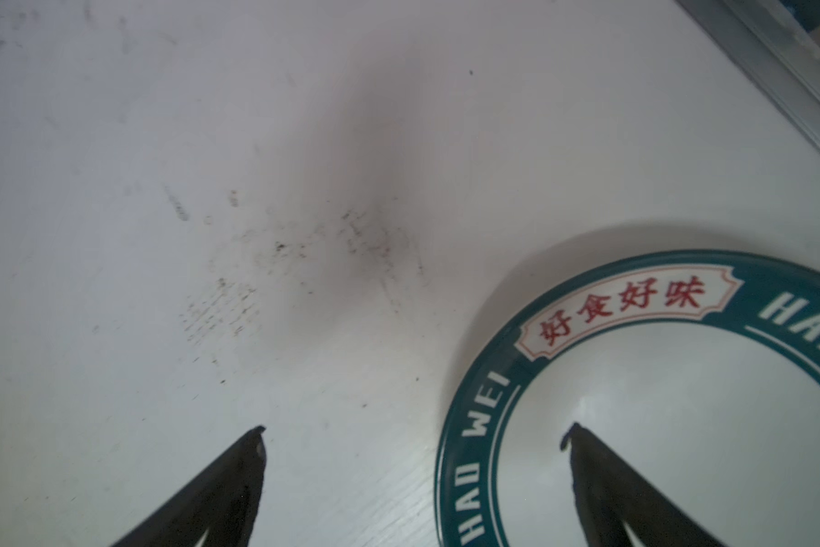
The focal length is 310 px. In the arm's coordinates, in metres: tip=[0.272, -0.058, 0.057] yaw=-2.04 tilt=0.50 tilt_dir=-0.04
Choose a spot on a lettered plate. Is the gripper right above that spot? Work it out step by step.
Lettered plate: at (691, 352)
Going straight down, the gripper lands at: (437, 387)
Error right in the picture ≈ 0.097 m
Error up in the picture ≈ 0.020 m
Picture right, in the arm's axes = (cos(yaw), sin(yaw)) = (cos(-2.04), sin(-2.04)) = (-0.452, -0.892)
Picture up, in the arm's axes = (-sin(yaw), cos(yaw)) = (0.892, -0.452)
Move = error right × picture right + error up × picture up = 0.097 × (-0.452, -0.892) + 0.020 × (0.892, -0.452) = (-0.026, -0.096) m
Goal = tip + move = (0.272, -0.058) + (-0.026, -0.096) = (0.246, -0.154) m
Length of the move = √((-0.026)² + (-0.096)²) = 0.099 m
Lined up (within 0.02 m)? 0.099 ≥ 0.02, so no
